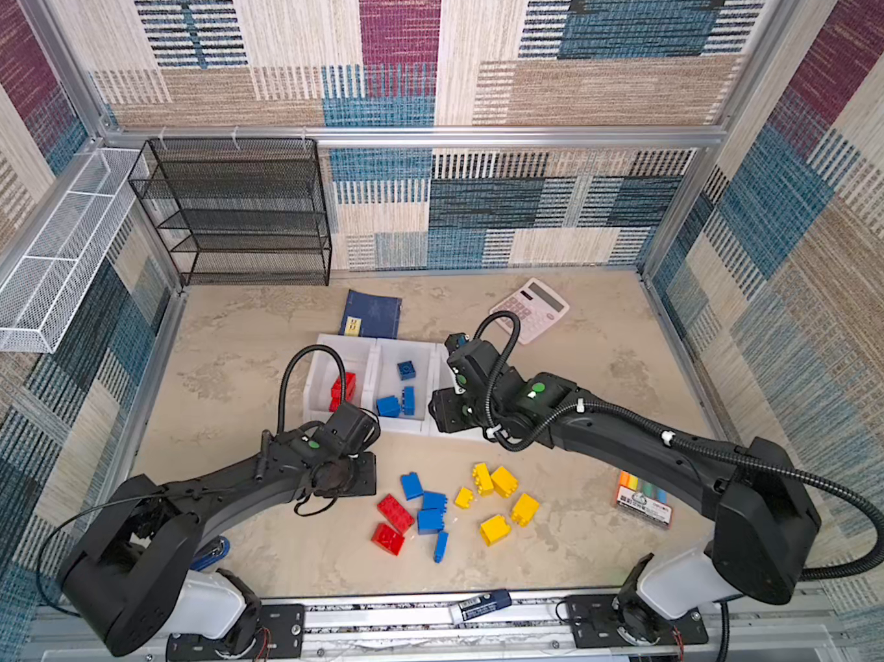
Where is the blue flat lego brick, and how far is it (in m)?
(429, 520), 0.851 m
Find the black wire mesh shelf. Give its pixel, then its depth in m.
(229, 210), 1.118 m
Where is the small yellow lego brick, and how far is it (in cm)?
(464, 497), 86.5 cm
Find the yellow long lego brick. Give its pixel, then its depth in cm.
(483, 481), 86.8 cm
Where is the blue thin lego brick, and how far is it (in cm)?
(443, 537), 81.8 cm
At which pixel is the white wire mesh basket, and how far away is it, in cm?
(106, 192), 90.8 cm
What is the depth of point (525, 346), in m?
1.080
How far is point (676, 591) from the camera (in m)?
0.589
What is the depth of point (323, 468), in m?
0.633
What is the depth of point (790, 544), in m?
0.449
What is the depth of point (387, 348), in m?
1.003
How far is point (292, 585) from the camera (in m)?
0.797
